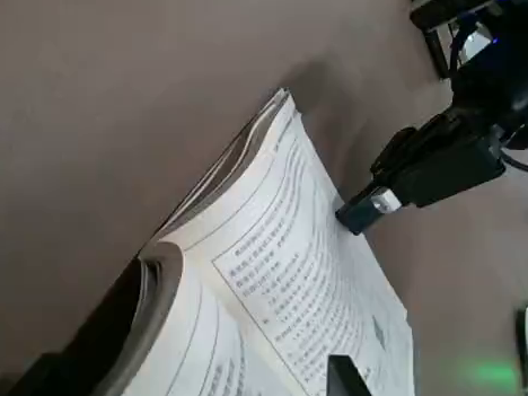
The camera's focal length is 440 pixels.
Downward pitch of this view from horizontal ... 37°
